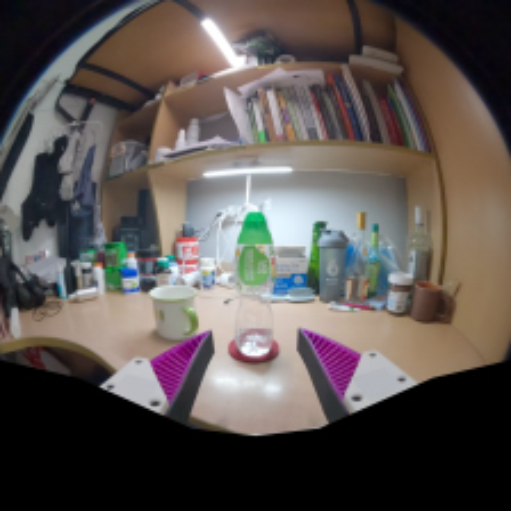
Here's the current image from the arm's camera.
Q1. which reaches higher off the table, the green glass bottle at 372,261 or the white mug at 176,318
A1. green glass bottle

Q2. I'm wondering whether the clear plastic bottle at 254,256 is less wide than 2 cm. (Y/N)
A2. N

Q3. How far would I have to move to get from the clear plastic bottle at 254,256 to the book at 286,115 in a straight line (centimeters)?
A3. 49.0

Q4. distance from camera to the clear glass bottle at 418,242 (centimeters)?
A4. 45.3

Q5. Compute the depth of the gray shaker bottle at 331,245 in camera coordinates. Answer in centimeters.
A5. 54.3

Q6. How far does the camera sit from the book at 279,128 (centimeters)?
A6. 49.8

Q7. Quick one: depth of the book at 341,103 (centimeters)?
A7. 42.2

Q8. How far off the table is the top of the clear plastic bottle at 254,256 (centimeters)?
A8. 21.9

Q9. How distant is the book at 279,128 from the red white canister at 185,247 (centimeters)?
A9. 56.3

